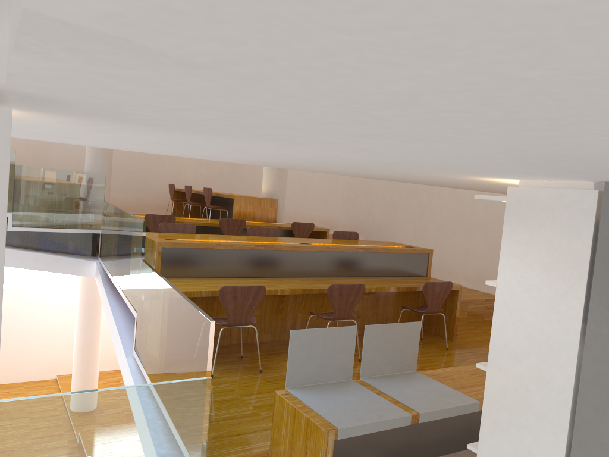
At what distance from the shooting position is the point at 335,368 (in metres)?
3.10

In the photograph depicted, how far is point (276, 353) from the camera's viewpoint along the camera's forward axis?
4.65 meters

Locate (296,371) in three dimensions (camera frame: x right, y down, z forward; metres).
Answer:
(-0.04, 0.80, 2.95)

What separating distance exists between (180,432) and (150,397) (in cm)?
25

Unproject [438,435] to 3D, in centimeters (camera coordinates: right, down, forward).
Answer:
(90, 140, 357)

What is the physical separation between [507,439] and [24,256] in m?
6.36

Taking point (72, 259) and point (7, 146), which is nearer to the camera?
point (7, 146)

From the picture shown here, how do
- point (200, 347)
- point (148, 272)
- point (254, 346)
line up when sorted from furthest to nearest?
point (254, 346)
point (148, 272)
point (200, 347)

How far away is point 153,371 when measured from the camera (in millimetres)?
3688

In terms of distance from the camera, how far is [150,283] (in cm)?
395

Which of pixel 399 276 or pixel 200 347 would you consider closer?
pixel 200 347

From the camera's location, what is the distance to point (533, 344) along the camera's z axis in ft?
6.11

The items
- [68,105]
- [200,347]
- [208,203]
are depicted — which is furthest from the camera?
[208,203]

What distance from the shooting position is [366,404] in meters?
2.81

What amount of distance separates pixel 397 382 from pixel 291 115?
8.76 ft

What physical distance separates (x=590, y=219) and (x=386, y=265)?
13.3ft

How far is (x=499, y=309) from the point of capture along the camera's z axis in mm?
1989

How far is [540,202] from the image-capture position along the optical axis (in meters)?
1.86

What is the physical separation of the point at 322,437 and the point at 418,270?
3746 millimetres

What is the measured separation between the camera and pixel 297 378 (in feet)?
9.72

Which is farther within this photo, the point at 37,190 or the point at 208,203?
the point at 208,203

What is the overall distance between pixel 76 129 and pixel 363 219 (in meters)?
8.19

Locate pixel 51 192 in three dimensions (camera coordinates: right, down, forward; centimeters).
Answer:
(-325, -46, 676)
